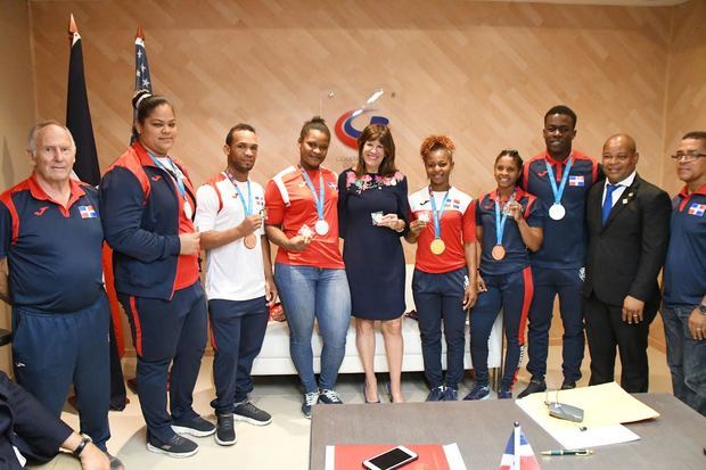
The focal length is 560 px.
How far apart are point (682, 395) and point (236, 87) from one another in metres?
3.75

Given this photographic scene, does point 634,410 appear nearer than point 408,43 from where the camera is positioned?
Yes

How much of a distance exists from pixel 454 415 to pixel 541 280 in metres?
1.99

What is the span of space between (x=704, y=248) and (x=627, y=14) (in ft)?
9.32

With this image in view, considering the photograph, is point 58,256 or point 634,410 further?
point 58,256

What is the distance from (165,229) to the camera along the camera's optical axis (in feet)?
9.11

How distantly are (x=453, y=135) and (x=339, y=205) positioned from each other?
176cm

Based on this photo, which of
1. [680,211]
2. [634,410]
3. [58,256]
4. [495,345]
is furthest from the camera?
[495,345]

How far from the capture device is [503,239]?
3486mm

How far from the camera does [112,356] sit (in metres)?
3.67

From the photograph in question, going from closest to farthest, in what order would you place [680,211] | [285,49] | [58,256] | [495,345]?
1. [58,256]
2. [680,211]
3. [495,345]
4. [285,49]

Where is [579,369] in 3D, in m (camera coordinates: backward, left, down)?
(-3.64, -1.48, 0.88)

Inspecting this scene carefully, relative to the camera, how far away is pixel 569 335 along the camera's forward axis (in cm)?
361

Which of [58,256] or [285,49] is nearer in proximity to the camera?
[58,256]

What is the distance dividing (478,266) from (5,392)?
266 centimetres

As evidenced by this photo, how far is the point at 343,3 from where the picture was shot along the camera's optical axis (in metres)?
4.53

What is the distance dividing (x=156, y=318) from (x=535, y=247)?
2.26 metres

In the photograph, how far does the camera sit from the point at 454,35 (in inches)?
183

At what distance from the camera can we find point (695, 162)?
2.78 meters

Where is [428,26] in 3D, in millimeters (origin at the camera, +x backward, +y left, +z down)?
(-4617, -628, -1727)

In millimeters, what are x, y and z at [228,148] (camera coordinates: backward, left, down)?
(-3133, 701, -487)

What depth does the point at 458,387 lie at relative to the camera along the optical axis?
12.4 ft

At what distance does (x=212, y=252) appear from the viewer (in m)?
3.14
